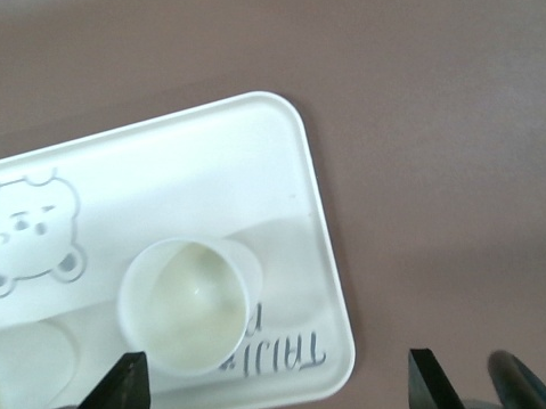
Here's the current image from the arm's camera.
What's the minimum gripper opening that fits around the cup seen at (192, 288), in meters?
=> Roughly 0.093m.
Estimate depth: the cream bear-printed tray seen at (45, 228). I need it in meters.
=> Roughly 0.339m.
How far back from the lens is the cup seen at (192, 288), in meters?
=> Roughly 0.328m.
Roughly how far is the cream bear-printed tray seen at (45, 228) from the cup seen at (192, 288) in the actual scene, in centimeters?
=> Roughly 12.6cm.
